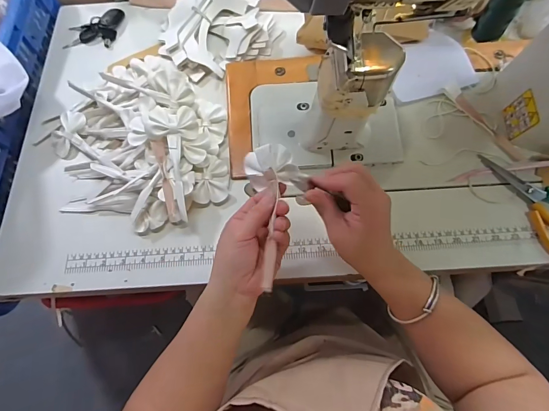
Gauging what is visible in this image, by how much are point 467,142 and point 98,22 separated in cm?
63.2

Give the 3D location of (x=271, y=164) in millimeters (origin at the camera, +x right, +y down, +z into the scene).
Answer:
(-3, -43, 356)

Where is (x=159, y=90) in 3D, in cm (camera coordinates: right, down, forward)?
(-16.5, -16.5, 49.2)

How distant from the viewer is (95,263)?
445mm

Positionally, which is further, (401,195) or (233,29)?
(233,29)

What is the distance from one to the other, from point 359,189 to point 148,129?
28.2 cm

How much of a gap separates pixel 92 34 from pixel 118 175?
304mm

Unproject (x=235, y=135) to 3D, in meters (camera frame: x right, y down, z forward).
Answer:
(-0.057, -0.103, 0.503)

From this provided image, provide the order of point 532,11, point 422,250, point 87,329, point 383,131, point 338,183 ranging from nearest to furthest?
point 338,183, point 422,250, point 383,131, point 532,11, point 87,329

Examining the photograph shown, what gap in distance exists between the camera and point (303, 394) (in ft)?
1.00

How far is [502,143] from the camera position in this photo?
0.48 metres

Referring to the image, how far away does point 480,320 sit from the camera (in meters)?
0.36

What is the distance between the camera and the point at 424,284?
362 mm

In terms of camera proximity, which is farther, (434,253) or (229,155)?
(229,155)

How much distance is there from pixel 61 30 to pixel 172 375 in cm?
61.1

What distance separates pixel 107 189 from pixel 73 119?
0.407ft

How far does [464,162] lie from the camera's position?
47.9 cm

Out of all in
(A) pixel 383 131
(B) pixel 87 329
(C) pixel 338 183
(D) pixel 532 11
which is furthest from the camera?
(B) pixel 87 329

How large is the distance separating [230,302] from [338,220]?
0.14 meters

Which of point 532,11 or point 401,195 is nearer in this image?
point 401,195

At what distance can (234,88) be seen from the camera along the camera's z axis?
1.708 feet

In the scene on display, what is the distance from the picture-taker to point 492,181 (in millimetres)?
470

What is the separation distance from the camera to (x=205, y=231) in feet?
1.50
